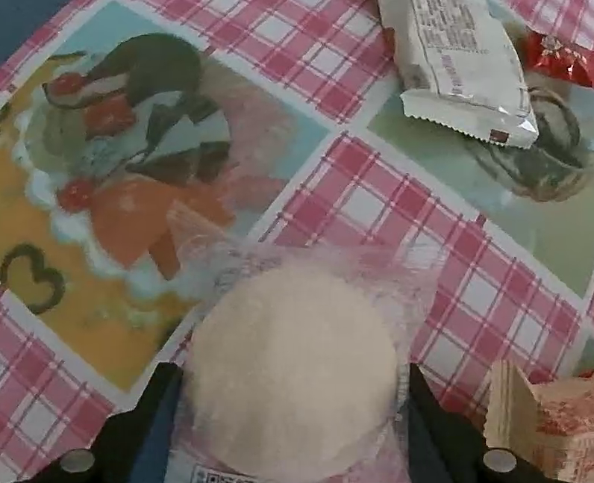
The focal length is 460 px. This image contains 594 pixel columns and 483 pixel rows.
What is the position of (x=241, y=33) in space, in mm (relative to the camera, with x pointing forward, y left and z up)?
(173, 22, 85)

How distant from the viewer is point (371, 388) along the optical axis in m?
0.103

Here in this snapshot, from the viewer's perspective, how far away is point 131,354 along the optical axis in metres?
0.135

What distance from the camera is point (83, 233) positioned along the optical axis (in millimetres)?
143

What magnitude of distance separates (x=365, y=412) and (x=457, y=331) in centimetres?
6.5

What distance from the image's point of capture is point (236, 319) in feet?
0.361

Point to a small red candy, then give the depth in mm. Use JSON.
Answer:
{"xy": [561, 61], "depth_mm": 179}

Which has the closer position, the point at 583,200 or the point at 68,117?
the point at 68,117

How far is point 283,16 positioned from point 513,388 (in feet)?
0.539

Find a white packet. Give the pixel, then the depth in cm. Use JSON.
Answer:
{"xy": [457, 63], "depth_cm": 16.0}

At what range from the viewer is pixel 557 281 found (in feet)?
0.534

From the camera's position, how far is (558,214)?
17.1 cm

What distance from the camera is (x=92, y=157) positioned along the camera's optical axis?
0.495 feet

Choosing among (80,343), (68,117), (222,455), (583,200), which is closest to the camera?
(222,455)

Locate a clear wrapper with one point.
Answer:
[292,378]

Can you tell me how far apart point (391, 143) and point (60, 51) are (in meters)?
0.140

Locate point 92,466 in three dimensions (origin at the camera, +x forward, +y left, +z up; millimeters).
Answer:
(70, 37, -40)

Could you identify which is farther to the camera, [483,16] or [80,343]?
[483,16]

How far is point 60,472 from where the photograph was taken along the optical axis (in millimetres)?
67

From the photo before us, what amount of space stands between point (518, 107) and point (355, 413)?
13.4cm
